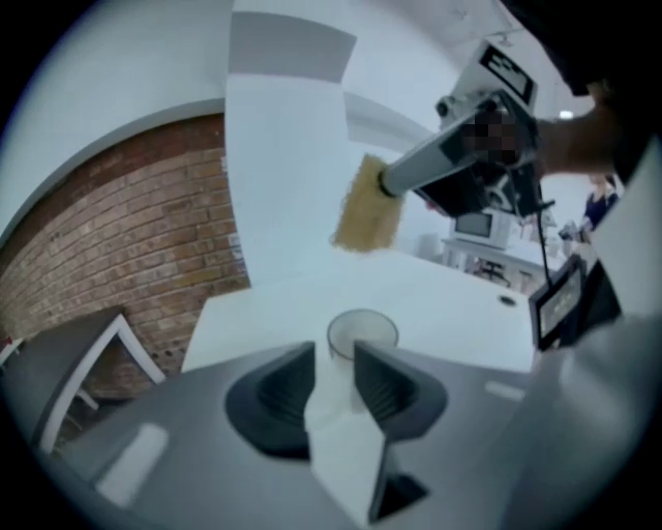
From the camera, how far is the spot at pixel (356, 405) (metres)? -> approx. 0.154 metres
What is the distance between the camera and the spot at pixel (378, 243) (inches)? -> approx. 5.7 inches
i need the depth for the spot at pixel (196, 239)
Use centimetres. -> approx. 49.2 centimetres
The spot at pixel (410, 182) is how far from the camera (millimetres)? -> approx. 104 millimetres
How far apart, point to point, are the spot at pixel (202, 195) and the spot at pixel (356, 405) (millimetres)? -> approx. 745 millimetres
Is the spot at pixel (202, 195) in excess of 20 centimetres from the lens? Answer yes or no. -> yes
